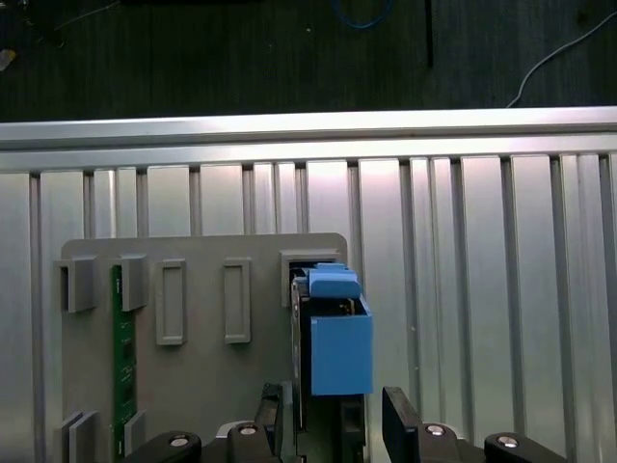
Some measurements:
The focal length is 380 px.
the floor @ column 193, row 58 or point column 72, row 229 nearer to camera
Point column 72, row 229
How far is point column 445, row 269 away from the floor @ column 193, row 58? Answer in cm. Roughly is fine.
109 centimeters
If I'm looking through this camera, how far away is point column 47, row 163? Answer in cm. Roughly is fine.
28 centimeters
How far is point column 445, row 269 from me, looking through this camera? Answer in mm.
290 millimeters
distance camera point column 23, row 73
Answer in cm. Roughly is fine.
110 centimeters
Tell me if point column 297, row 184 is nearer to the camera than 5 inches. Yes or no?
No
